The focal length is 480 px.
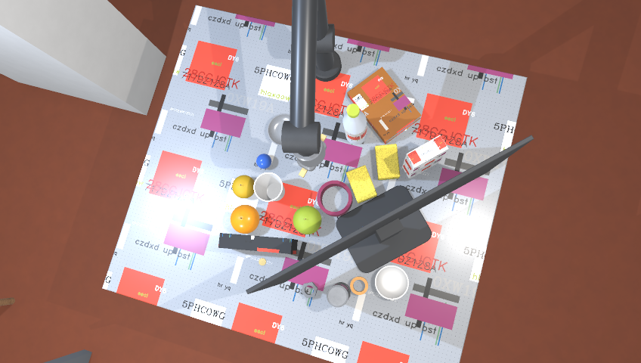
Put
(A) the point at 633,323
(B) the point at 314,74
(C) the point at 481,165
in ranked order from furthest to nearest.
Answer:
(A) the point at 633,323, (B) the point at 314,74, (C) the point at 481,165

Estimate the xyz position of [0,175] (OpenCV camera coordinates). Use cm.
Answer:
(-142.0, -2.9, 212.1)

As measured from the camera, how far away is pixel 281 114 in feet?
4.452

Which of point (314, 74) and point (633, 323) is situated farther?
point (633, 323)

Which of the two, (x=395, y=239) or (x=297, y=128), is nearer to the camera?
(x=297, y=128)

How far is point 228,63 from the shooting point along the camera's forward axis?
1422mm

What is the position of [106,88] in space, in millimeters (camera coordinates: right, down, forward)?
(-790, -345, 1769)

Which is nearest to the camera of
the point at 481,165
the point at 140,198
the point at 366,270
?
the point at 481,165

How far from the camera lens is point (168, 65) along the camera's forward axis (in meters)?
2.113

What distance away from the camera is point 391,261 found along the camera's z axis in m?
1.284

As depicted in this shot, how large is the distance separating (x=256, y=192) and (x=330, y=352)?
46.7 centimetres

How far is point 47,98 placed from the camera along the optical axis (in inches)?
84.77

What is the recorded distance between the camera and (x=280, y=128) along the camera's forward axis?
1.370m

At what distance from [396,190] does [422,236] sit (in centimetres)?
14.1

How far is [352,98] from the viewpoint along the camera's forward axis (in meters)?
1.332

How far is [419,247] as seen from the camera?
1.282 meters

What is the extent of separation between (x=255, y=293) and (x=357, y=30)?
4.092 ft

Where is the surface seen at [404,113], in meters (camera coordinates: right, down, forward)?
(0.229, -0.185, 1.310)

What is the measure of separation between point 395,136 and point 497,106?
0.289 metres

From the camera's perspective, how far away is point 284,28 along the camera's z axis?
55.88 inches

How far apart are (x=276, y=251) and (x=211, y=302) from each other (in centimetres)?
26.0

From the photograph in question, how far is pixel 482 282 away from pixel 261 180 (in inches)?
40.52
